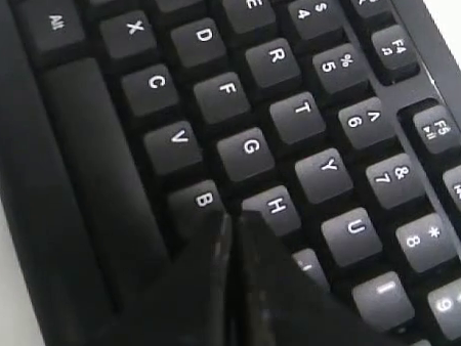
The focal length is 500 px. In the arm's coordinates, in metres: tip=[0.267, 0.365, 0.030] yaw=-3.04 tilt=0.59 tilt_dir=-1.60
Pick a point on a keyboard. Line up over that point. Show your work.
Keyboard: at (177, 66)
Spot straight below the gripper: (223, 269)
Error right in the picture ≈ -0.015 m
Error up in the picture ≈ 0.060 m
Picture right, in the arm's axes = (cos(yaw), sin(yaw)) = (cos(-3.04), sin(-3.04)) = (-0.995, -0.101)
Picture up, in the arm's axes = (-sin(yaw), cos(yaw)) = (0.101, -0.995)
Move = error right × picture right + error up × picture up = -0.015 × (-0.995, -0.101) + 0.060 × (0.101, -0.995) = (0.021, -0.058) m
Target = tip + move = (0.267, 0.365) + (0.021, -0.058) = (0.288, 0.307) m
Distance to move = √(0.021² + (-0.058)²) = 0.062 m
Lined up before moving (within 0.02 m)? 0.062 ≥ 0.02, so no
